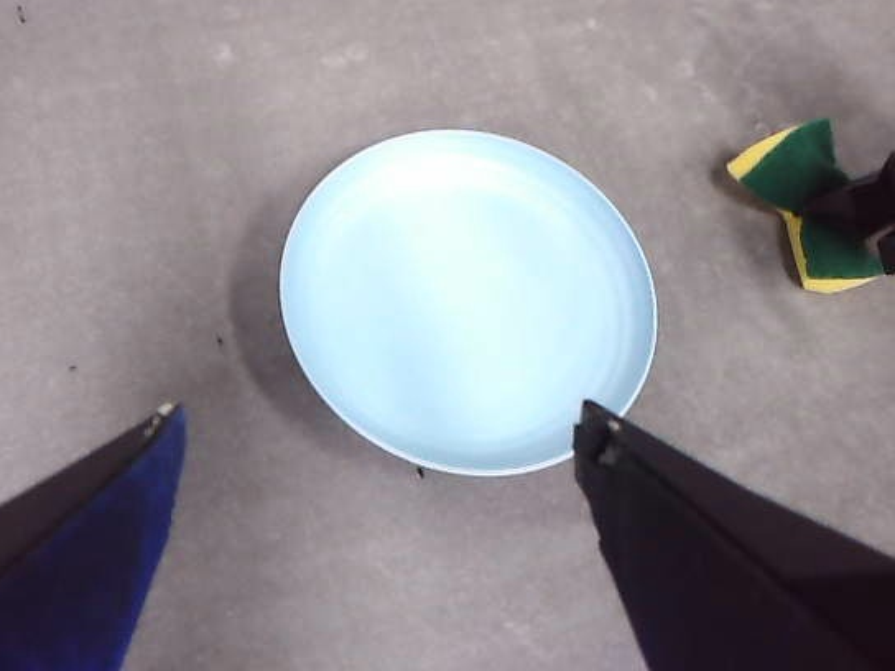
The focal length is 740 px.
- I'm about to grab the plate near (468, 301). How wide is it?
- The true width of the plate near (468, 301) is 203 millimeters.
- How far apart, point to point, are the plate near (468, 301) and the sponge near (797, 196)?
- Between the plate near (468, 301) and the sponge near (797, 196), the distance is 214 millimeters.
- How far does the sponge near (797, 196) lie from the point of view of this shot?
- Along the camera's viewing axis, the sponge near (797, 196) is 451 millimeters out.
